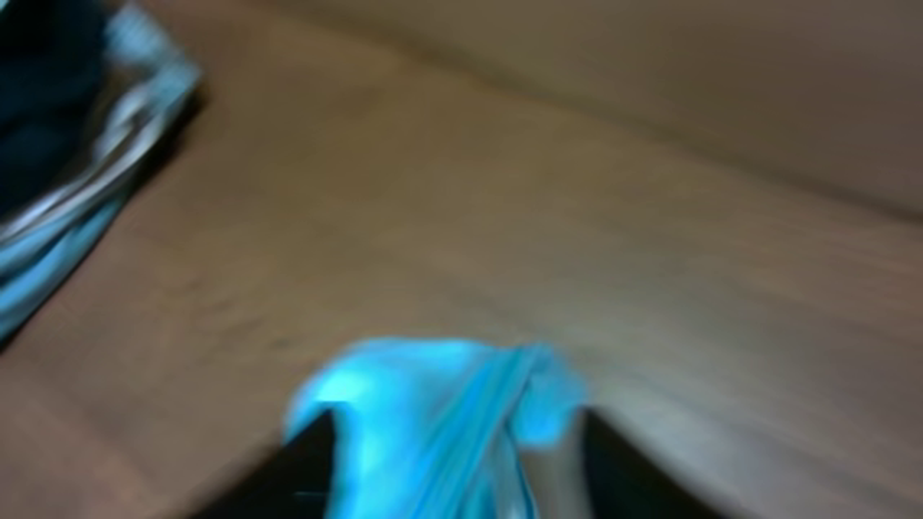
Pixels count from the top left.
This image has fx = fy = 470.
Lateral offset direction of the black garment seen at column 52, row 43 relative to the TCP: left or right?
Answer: left
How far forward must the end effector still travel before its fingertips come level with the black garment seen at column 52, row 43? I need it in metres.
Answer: 0.276 metres
